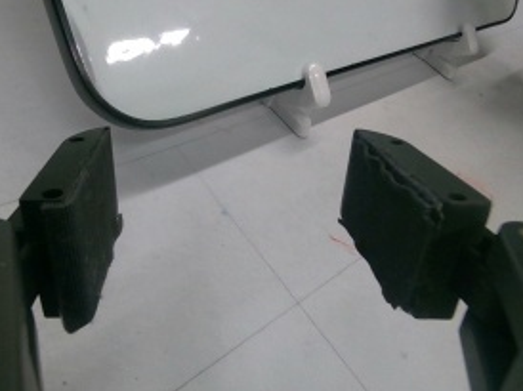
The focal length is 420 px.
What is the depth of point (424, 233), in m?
0.079
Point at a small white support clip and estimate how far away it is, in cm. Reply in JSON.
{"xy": [294, 105], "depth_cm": 22.2}
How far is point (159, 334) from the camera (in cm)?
14.7
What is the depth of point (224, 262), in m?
0.171
